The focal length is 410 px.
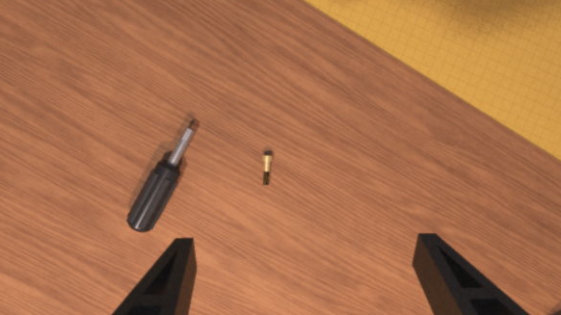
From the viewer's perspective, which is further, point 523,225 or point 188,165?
point 523,225

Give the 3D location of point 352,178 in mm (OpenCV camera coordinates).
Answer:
(59, 17, 334)

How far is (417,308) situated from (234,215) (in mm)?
176

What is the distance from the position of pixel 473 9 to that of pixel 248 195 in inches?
9.31

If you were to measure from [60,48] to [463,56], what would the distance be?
31.6 cm

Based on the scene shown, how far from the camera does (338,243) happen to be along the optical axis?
338 mm

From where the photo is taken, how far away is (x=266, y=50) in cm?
32.0

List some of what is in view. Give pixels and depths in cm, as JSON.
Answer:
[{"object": "bolt", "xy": [266, 169], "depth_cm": 32.1}, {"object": "screwdriver", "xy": [157, 189], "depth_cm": 30.1}]

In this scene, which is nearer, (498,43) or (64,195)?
(64,195)

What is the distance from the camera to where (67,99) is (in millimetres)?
309

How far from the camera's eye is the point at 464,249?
1.142 feet

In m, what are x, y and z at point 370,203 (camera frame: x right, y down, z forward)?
(0.074, 0.038, 0.337)

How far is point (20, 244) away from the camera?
31.5 centimetres

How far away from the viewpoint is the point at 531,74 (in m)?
0.342

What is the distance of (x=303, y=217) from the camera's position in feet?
1.093

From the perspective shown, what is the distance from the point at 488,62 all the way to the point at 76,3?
327 mm

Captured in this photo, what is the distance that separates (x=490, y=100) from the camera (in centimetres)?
34.1
